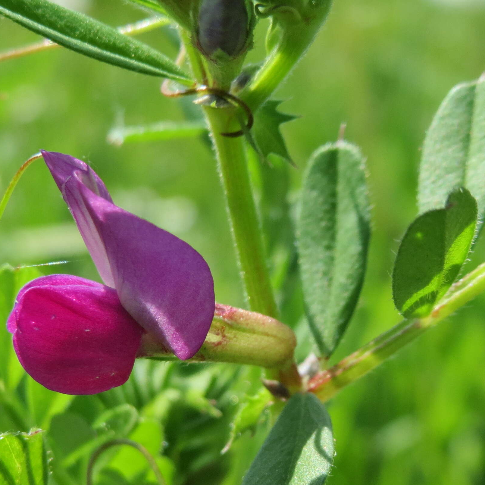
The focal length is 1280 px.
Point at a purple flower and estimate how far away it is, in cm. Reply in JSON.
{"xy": [115, 308], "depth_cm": 7.7}
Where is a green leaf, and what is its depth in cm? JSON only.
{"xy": [332, 239], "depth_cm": 9.5}
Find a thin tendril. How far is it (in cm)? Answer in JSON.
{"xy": [44, 47], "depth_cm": 9.2}
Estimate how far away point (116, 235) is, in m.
0.073
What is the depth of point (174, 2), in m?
0.074
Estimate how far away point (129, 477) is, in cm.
9.5
